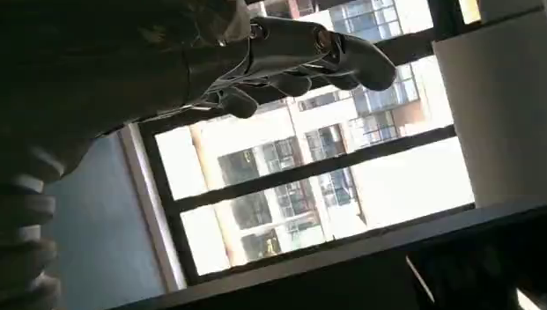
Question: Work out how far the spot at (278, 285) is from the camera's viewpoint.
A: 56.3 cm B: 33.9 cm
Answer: B

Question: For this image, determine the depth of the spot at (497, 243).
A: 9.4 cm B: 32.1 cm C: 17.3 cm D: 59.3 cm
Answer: B

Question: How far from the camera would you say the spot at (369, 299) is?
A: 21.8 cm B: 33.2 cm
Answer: B

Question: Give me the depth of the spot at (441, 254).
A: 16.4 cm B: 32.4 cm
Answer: B

